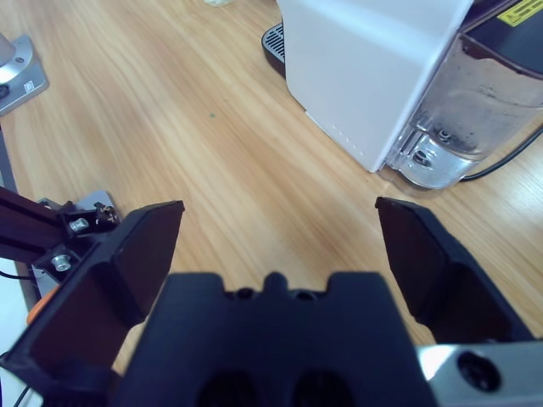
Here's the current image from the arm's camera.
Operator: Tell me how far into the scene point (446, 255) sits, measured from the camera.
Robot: About 7.4 cm from the camera.
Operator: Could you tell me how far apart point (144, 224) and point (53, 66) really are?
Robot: Straight line: 54.5 cm.
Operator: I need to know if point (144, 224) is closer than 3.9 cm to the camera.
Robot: No
